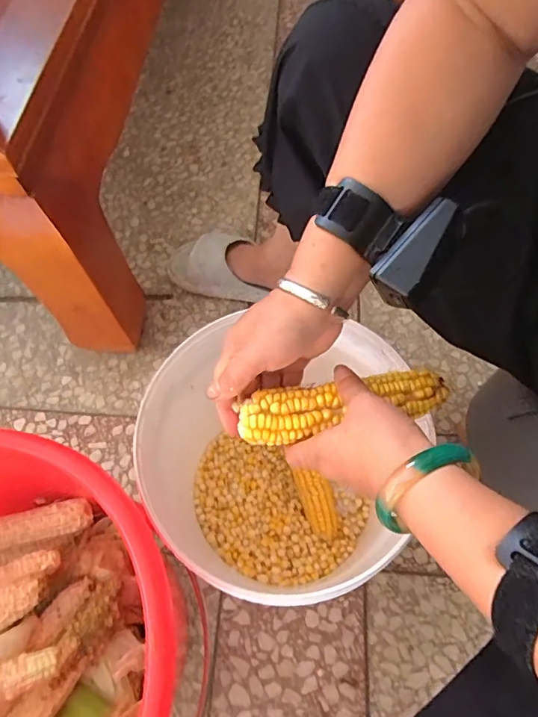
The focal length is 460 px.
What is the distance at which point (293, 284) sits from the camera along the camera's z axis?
314mm

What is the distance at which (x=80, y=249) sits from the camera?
51.5 centimetres

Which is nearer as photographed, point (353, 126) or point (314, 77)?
point (353, 126)

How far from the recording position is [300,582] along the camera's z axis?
0.541m

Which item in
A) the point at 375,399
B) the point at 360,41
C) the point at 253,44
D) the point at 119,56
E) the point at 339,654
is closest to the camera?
the point at 375,399

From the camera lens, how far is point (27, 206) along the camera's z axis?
45.8 centimetres

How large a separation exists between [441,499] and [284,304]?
15.4 cm

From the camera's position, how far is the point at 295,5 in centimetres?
112.3

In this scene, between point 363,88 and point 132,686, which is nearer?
point 363,88

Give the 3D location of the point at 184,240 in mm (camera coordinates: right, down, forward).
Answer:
(-150, -210, 824)

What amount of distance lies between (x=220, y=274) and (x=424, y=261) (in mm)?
486

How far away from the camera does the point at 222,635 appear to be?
0.539 m

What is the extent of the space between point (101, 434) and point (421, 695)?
51.3cm

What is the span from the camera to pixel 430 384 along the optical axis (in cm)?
35.3

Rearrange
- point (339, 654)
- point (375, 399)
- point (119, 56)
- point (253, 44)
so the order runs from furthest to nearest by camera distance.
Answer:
point (253, 44) > point (119, 56) > point (339, 654) > point (375, 399)

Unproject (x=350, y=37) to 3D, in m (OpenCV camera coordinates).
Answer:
(0.060, -0.237, 0.344)

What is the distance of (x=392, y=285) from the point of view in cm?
28.8

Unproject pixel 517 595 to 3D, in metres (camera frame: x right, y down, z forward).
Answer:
(0.104, 0.099, 0.195)

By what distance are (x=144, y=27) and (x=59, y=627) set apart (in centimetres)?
76.9

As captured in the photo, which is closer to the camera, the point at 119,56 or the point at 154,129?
the point at 119,56

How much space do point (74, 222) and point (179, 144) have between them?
19.70 inches

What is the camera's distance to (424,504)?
0.781ft

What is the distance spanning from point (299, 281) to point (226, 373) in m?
0.088
